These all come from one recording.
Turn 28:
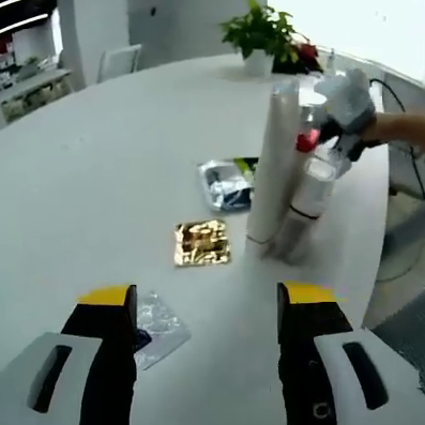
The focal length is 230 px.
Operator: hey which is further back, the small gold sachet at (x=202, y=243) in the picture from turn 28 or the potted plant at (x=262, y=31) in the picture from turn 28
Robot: the potted plant
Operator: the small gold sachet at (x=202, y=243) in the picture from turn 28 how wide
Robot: about 6.3cm
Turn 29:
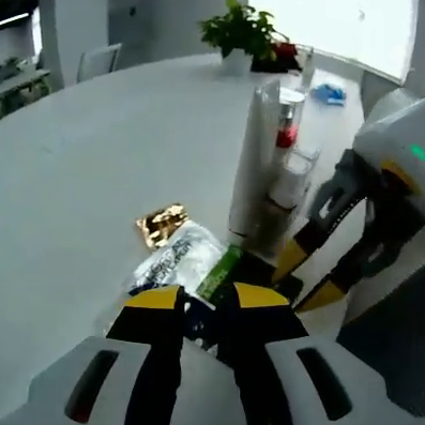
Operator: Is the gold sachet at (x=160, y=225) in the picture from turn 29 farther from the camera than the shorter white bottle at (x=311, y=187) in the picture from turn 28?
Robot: yes
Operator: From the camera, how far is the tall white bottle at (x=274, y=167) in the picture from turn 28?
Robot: about 15.7cm
